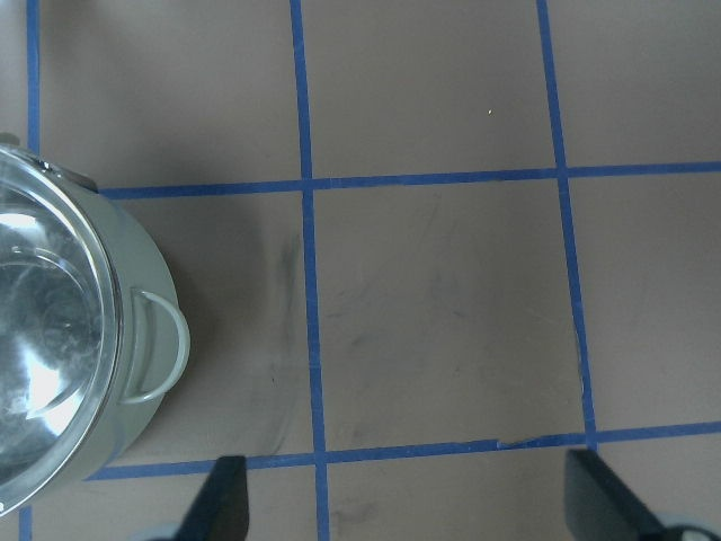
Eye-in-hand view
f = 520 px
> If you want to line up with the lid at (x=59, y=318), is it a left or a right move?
Left.
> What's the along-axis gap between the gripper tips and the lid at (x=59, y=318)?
~24.0cm.
